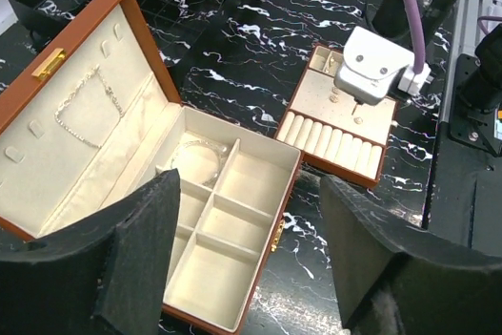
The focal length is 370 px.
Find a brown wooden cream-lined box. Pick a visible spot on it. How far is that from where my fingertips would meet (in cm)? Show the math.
Where the fingertips would meet: at (250, 184), depth ≈ 14.9 cm
Brown wooden cream-lined box: at (92, 120), depth ≈ 37.4 cm
Forward = object depth − fingertip depth = 37.4 − 14.9 = 22.5 cm
Right of the fingertips ≈ -16.3 cm
Down from the fingertips ≈ -3.5 cm
Straight-line distance = √(forward² + right² + down²) = √(22.5² + (-16.3)² + (-3.5)²) = 28.0 cm
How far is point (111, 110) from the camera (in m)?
0.396
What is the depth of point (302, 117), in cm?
55.0
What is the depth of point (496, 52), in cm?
52.6
